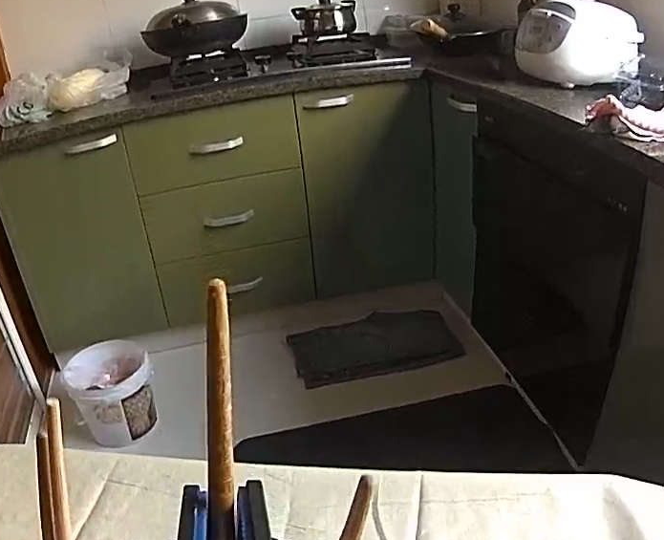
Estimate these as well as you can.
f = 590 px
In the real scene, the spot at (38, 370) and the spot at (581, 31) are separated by 1.8 meters, point to point.
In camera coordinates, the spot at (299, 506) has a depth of 0.4 meters.
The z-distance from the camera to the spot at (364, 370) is 1.7 meters.
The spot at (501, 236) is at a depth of 1.4 meters.
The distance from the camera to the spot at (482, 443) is 1.4 meters.
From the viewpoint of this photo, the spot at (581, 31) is 1.2 meters away.
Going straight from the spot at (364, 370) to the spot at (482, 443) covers 0.4 meters.
